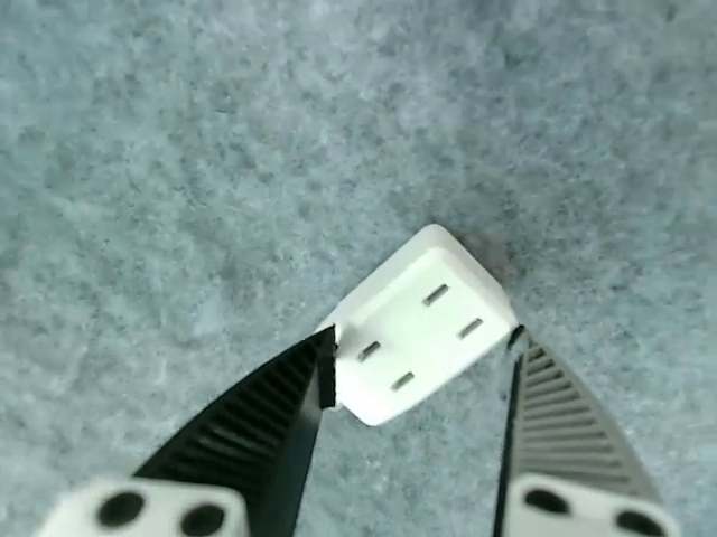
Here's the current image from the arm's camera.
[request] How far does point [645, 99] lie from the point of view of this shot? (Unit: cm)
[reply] 11.7 centimetres
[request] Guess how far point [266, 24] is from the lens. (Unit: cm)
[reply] 11.7 centimetres
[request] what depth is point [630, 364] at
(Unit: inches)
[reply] 5.7 inches
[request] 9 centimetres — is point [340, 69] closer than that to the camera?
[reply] no
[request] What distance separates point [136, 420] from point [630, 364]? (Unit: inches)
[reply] 6.0 inches
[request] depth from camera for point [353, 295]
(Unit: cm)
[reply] 13.8 centimetres
